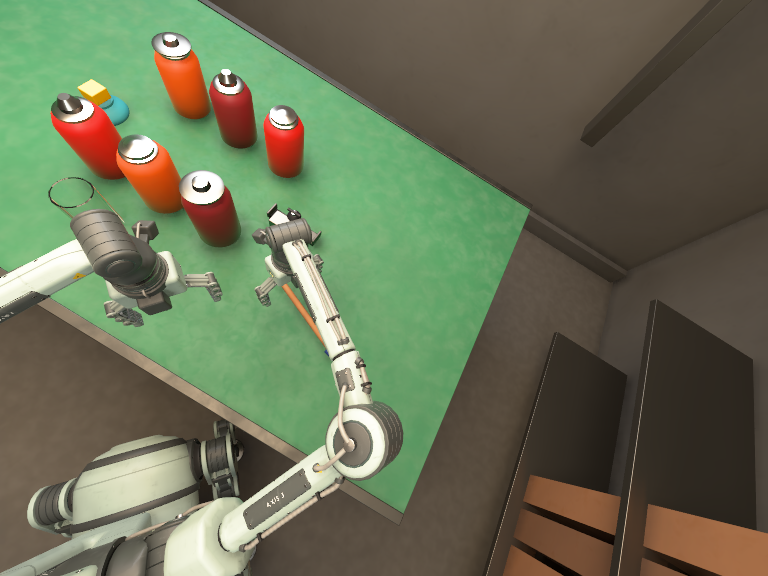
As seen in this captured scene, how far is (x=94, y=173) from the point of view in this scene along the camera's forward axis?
79.6 centimetres

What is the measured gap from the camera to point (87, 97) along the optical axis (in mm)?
824

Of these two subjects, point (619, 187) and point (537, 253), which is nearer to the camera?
point (619, 187)

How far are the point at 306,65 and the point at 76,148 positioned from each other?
741 millimetres

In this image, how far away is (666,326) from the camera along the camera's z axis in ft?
3.735

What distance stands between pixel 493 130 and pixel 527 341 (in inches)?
47.38

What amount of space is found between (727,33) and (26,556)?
2995 mm

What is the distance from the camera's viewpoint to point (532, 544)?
3.747 ft

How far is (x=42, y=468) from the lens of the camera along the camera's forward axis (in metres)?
1.172

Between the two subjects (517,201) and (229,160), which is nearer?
(229,160)

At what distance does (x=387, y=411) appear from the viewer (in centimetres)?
43.4

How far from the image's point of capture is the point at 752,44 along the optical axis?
3.703 feet

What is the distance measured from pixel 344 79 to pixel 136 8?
1181 millimetres

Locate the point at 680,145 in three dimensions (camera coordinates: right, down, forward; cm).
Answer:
(132.9, -63.9, 145.3)

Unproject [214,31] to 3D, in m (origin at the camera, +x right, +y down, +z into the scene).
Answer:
(-0.568, -0.859, 1.086)

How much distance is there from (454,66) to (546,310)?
1.442m

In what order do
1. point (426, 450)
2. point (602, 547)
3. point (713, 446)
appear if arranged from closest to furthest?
point (426, 450), point (602, 547), point (713, 446)

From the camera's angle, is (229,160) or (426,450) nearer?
(426,450)

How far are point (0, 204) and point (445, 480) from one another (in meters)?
1.740

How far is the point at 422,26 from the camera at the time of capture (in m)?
1.575

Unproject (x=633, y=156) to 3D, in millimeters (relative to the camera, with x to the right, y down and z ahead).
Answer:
(1214, -640, 1577)

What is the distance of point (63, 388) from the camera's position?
50.00 inches

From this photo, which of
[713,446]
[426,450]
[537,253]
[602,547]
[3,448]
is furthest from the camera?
[537,253]
